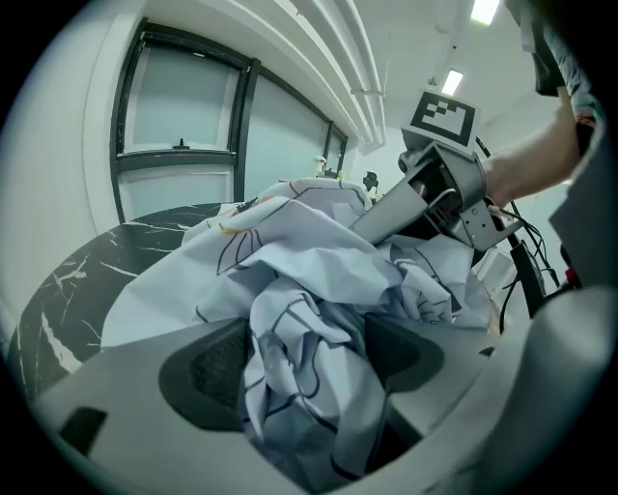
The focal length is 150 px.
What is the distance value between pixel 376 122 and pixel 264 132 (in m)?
2.199

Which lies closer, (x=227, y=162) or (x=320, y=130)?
(x=227, y=162)

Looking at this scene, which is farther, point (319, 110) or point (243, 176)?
point (319, 110)

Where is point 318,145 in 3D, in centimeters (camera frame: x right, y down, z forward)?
(18.3, -152.5, 199.9)

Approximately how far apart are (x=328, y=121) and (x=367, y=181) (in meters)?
1.622

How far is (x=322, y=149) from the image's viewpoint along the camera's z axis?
2140 millimetres

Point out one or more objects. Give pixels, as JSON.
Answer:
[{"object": "cloth", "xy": [290, 260]}]

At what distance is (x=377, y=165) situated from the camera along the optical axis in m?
3.289

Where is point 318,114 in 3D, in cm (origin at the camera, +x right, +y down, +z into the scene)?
(16.7, -183.0, 165.4)

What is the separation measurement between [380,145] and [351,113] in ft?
5.952

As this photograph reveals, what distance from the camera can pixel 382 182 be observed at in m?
3.319

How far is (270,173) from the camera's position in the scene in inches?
57.71

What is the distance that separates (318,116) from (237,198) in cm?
171.2

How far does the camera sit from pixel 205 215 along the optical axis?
1.127ft

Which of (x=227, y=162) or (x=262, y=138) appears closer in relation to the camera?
(x=227, y=162)

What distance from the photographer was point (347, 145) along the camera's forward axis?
274.9 centimetres

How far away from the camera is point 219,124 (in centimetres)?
82.0

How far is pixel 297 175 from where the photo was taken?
6.191ft
